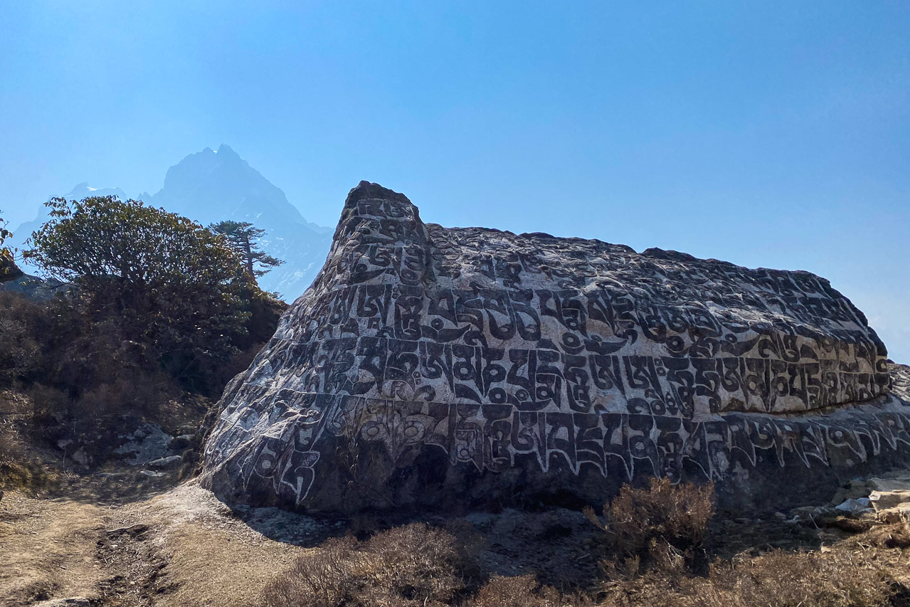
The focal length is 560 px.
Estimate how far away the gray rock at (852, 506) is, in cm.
541.0
